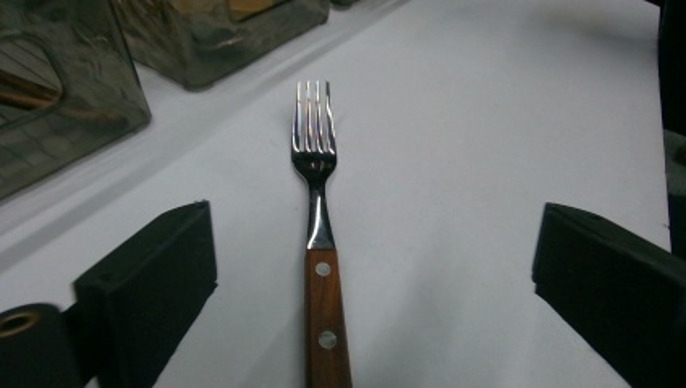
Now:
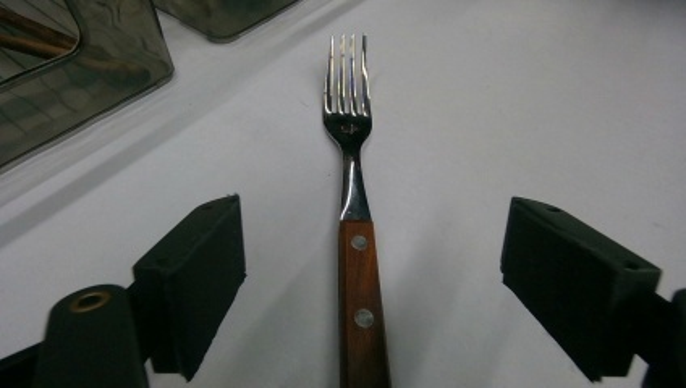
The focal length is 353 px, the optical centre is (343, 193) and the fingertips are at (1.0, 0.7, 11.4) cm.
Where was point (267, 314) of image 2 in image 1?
[236, 341]
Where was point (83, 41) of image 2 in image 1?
[65, 93]
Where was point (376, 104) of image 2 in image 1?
[341, 142]
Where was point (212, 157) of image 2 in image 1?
[186, 196]
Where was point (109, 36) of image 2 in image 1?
[89, 88]
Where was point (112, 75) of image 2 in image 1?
[91, 123]
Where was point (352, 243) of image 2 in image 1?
[316, 269]
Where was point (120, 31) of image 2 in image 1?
[101, 83]
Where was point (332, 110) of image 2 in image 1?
[300, 149]
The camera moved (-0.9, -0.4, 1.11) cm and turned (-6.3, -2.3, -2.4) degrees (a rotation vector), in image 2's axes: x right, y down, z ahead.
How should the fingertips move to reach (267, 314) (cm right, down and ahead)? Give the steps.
Same point in image 1: (236, 341)
Lens distortion: small
Without the rotation = (236, 341) rotated by (6.3, 2.3, 2.4) degrees = (250, 292)
Parallax in y = 292 - 314 = -22 px
Pixels from centre = 292 - 193 = 99 px
Depth = (focal length × move down - pixels from centre × move ahead) / parallax = (353 × (-0.4) - 99 × 1.11) / (-22) = (-141.2 - 109.89) / (-22) = -251.09 / (-22) = 11.4 cm
Right of the camera = (x - centre x) × depth / focal length = (267 - 343) × 11.4 / 353 = -2.5 cm
Down from the camera = (y - centre y) × depth / focal length = (314 - 193) × 11.4 / 353 = 3.9 cm
From the fingertips = (right, down, depth) - fingertips = (-2.5, 3.9, 11.4) - (1.0, 0.7, 11.4) = (-3.5, 3.2, 0.0) cm
Between the fingers? no
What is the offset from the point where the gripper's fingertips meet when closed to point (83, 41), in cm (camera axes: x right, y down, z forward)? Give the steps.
Same point in image 1: (65, 93)
Lens distortion: small
Without the rotation = (65, 93) rotated by (6.3, 2.3, 2.4) degrees = (82, 42)
Parallax in x = 82 - 83 = -1 px, too small to triangulate
Estimated depth ≈ 13.6 cm
Right of the camera ≈ -10.1 cm
Down from the camera ≈ -6.0 cm
From the fingertips = (right, down, depth) - fingertips = (-10.1, -6.0, 13.6) - (1.0, 0.7, 11.4) = (-11.1, -6.7, 2.2) cm
Between the fingers? no
